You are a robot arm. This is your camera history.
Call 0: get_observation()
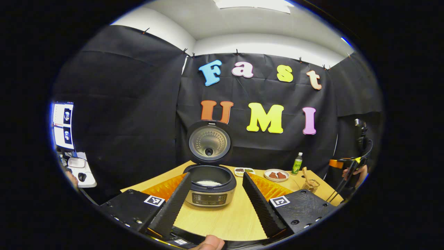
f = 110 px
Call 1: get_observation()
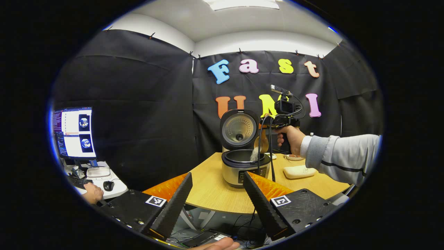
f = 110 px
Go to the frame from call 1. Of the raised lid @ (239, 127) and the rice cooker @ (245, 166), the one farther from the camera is the raised lid.
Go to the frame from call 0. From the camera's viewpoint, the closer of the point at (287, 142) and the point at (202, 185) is the point at (202, 185).
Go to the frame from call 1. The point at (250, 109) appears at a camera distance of 1111 millimetres.
